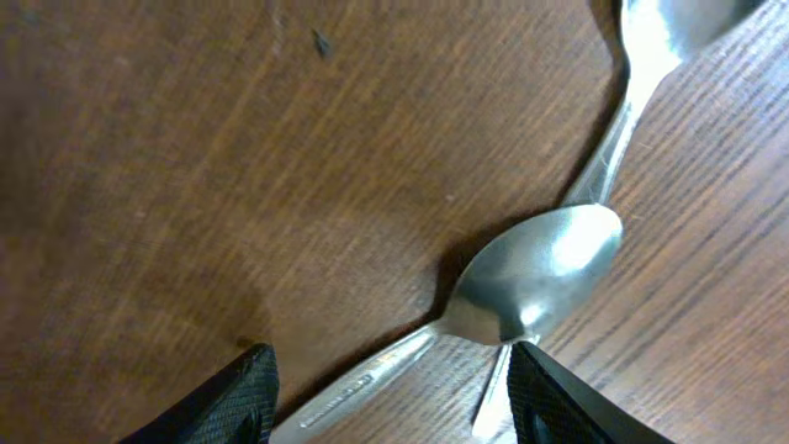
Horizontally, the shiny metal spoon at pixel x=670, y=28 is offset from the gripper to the right.
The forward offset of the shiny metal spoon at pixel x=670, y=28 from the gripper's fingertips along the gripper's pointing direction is 19 millimetres.
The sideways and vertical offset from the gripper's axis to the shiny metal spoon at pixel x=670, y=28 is 56 millimetres to the right and 72 millimetres up.
